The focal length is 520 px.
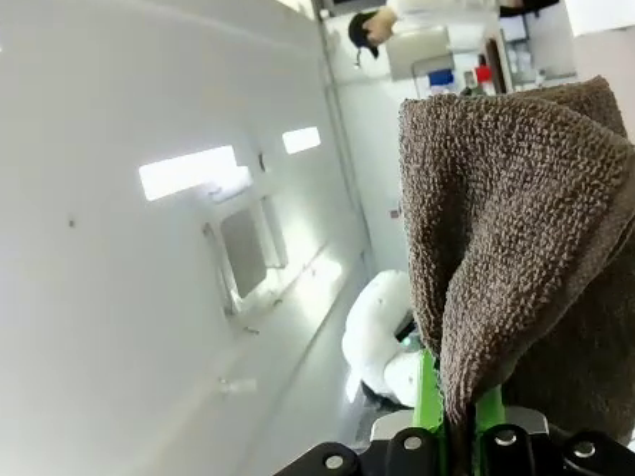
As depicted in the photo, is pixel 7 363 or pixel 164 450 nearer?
pixel 7 363

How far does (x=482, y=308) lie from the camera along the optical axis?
0.10 m

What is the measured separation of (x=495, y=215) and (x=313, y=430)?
368.6 cm

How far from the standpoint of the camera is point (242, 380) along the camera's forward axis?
2.88m

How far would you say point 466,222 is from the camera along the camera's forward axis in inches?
4.49

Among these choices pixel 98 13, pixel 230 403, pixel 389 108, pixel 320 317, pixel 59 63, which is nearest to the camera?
pixel 59 63

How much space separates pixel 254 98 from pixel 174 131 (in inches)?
43.20

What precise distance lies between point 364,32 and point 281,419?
7.707 ft

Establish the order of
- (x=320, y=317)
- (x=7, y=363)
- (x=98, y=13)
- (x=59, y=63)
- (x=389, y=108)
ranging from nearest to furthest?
(x=7, y=363), (x=59, y=63), (x=98, y=13), (x=320, y=317), (x=389, y=108)

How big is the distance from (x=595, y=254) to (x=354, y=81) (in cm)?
530.2

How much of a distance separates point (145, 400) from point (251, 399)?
2.959ft

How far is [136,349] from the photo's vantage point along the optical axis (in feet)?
7.08

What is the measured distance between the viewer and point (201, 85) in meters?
3.02

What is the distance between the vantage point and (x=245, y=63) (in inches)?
141.31

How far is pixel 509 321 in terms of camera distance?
100mm

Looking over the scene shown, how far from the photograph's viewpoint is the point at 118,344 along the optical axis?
2.05m

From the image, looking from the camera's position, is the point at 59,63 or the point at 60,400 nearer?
the point at 60,400

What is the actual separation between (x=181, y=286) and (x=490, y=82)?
1797 millimetres

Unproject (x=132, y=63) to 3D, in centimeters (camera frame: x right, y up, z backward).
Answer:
(-94.3, 86.9, -243.5)

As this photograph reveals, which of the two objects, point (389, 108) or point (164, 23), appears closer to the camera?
point (164, 23)

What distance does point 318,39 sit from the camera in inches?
200.86

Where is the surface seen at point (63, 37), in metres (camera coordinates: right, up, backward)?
(-1.117, 0.857, -1.984)

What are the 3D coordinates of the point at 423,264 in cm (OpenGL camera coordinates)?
(2.5, -0.6, -12.3)
